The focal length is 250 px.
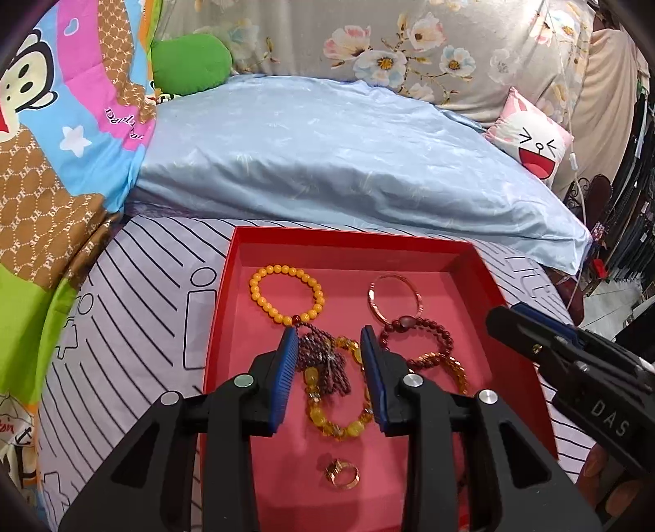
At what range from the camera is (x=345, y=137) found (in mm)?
421

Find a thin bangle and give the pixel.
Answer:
[394,298]

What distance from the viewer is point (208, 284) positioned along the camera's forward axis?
21.6 cm

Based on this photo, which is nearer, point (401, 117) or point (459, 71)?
point (401, 117)

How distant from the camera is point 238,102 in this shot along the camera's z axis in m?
0.525

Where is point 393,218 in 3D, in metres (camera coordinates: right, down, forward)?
(0.106, -0.076, 0.393)

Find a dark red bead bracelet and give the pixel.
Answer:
(418, 337)

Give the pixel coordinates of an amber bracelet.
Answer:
[328,415]

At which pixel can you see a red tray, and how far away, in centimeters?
[348, 240], 22.2 centimeters

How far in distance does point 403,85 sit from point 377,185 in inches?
34.78

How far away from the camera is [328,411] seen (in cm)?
15.8

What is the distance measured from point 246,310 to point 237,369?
0.052 meters

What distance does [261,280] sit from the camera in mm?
224

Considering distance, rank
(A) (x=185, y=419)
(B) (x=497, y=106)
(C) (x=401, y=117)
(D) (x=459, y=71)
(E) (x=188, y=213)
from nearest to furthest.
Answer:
(A) (x=185, y=419)
(E) (x=188, y=213)
(C) (x=401, y=117)
(D) (x=459, y=71)
(B) (x=497, y=106)

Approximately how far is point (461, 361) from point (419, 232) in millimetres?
250

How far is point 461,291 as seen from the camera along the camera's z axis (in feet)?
0.820

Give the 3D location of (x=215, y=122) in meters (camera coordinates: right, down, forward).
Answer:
(-0.220, -0.282, 0.403)

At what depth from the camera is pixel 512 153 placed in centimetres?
76.4

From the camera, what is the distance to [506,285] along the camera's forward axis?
0.904ft

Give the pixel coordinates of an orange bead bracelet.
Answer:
[286,296]

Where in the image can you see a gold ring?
[342, 477]

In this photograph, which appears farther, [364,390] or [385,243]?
[385,243]

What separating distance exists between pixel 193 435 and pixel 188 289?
17.1cm
